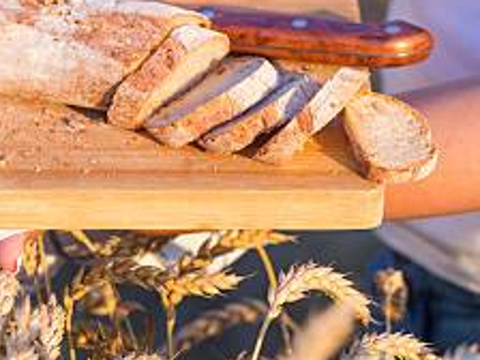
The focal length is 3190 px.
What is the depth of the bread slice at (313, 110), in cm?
156.6
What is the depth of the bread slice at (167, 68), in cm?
160.1
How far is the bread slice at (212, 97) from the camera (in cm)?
158.3
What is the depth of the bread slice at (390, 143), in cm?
157.6
